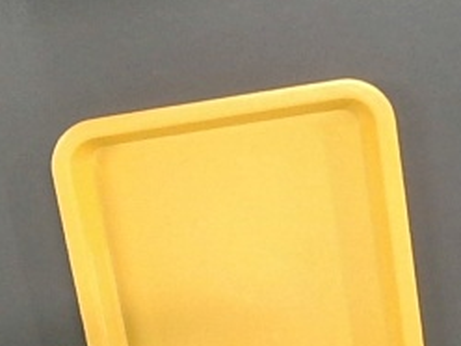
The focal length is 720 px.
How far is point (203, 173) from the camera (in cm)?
58.1
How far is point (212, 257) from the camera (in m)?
0.592
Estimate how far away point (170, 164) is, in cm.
58.0
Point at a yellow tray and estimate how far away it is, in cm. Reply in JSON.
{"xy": [238, 227], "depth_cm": 58.8}
